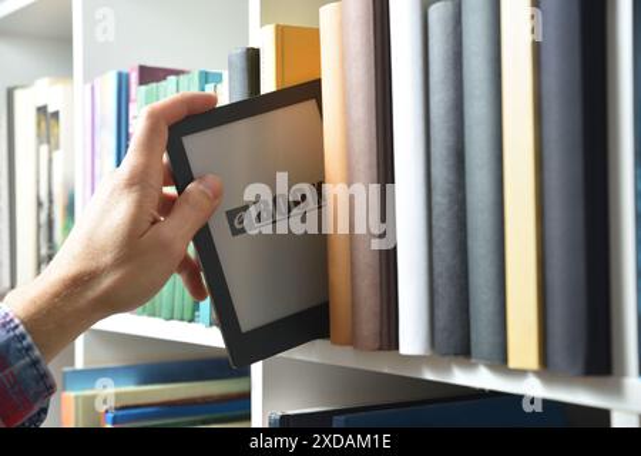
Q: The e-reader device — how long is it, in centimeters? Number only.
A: 16.8
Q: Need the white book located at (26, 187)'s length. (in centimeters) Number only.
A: 20.9
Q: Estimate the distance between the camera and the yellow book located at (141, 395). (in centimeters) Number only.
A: 114.2
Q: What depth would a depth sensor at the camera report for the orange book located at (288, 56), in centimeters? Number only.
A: 87.6
